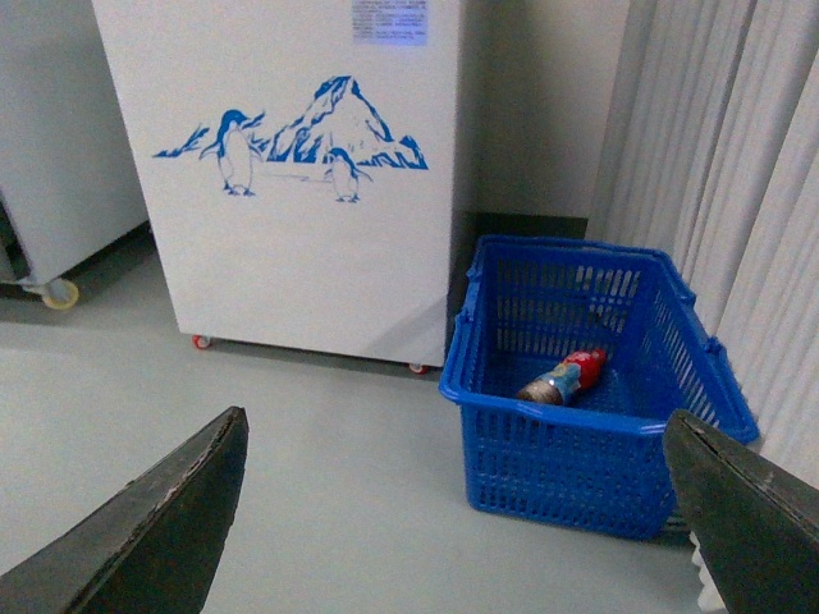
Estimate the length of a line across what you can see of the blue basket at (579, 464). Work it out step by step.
True size ≈ 32.3 cm
Edges: (447, 359), (752, 414)
Size in the image = √((752 - 447)² + (414 - 359)²) = 310 px
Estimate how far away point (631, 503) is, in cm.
62.1
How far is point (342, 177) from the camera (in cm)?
76.7
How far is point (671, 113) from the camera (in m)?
0.789
